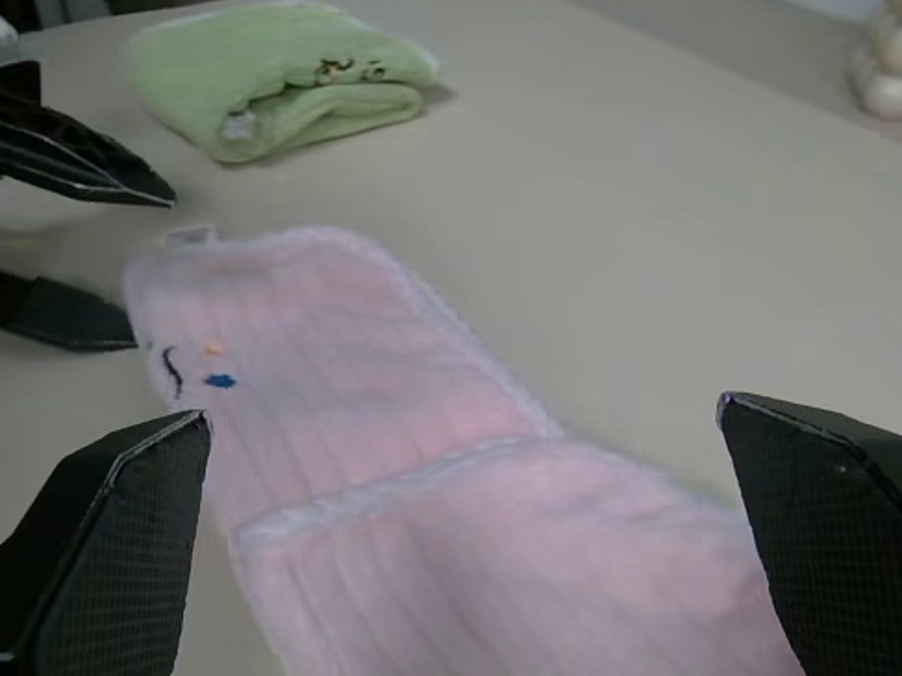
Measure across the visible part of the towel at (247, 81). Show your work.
Physical size ≈ 16.5 cm
Edge pixels: (148, 106), (409, 41)
Size in pixels = √((409 − 148)² + (106 − 41)²) = 269 px
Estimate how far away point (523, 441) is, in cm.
25.3
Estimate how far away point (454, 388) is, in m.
0.274
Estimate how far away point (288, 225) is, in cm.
36.4
